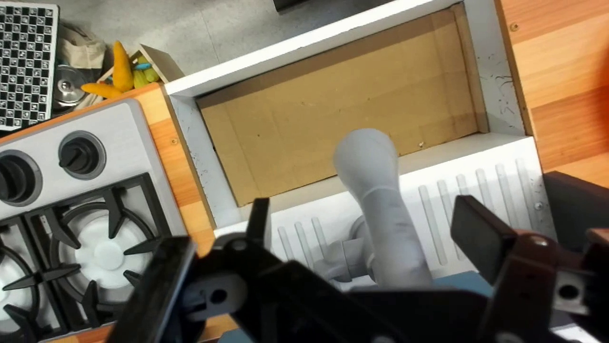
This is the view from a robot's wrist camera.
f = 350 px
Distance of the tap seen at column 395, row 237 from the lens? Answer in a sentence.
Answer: It's roughly 4.9in from the lens.
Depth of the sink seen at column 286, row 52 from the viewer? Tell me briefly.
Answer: Looks like 14.0in.
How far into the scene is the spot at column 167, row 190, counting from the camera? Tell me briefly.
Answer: 14.3in, roughly.
